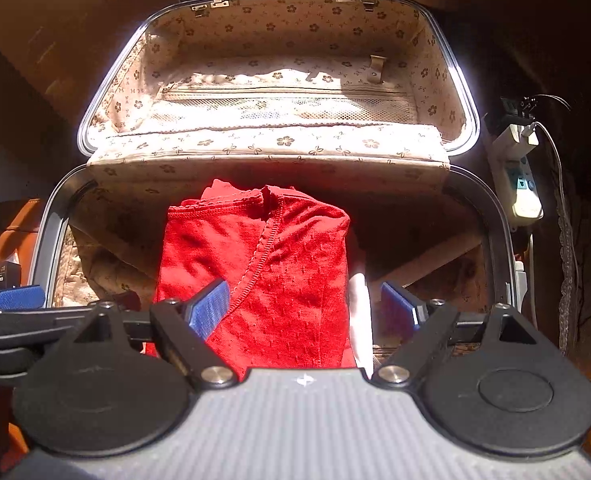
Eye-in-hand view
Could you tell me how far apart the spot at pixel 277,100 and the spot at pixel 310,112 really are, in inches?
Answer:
Around 2.3 in, point to point.
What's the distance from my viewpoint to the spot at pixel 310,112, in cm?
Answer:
Its depth is about 37.8 cm.
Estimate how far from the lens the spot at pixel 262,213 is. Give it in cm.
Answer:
I'd say 25.2 cm.
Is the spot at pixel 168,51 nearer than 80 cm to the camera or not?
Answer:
Yes.
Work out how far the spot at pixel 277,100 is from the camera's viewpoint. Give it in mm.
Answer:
397 mm or so.
